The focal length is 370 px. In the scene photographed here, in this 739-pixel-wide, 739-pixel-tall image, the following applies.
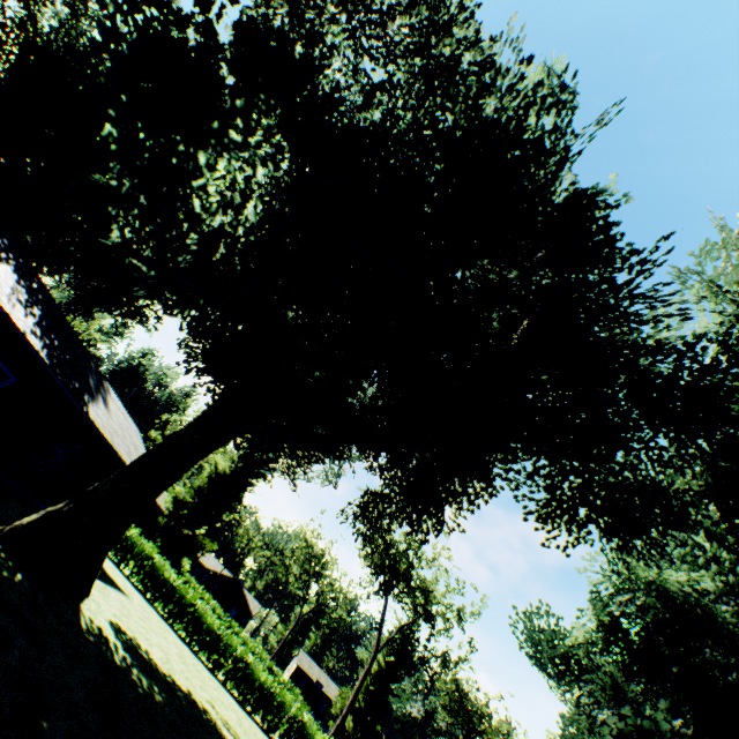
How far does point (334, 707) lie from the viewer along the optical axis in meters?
42.7

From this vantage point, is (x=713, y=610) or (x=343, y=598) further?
(x=343, y=598)

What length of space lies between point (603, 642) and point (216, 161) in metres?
34.4

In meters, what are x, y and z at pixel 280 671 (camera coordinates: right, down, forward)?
(-10.24, 34.55, 42.28)

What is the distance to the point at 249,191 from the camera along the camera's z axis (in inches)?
488

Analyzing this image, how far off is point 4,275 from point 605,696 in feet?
106

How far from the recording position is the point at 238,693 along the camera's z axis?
21109 millimetres

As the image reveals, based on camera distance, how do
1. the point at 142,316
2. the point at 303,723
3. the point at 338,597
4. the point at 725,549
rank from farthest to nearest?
the point at 338,597 → the point at 142,316 → the point at 303,723 → the point at 725,549

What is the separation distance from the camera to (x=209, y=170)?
34.8 feet

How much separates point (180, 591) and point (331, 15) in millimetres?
29817

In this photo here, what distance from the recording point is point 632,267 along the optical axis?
14102mm

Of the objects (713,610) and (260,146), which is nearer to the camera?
(260,146)

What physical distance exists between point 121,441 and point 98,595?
7367 millimetres

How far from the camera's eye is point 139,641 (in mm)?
13391

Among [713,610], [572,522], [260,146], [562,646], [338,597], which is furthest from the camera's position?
[338,597]

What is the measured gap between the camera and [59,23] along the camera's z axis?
23859 mm

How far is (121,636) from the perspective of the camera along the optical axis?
12.1 metres

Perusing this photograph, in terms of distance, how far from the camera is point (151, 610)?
20.5 m

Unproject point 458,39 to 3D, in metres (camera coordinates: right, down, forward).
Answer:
(3.34, -12.31, 13.80)

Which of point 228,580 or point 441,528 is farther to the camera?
point 228,580

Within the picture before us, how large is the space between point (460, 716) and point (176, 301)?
7626 cm

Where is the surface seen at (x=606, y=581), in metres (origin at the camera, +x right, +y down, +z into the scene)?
(13.03, 11.64, 20.30)

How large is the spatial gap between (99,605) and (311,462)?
1410cm
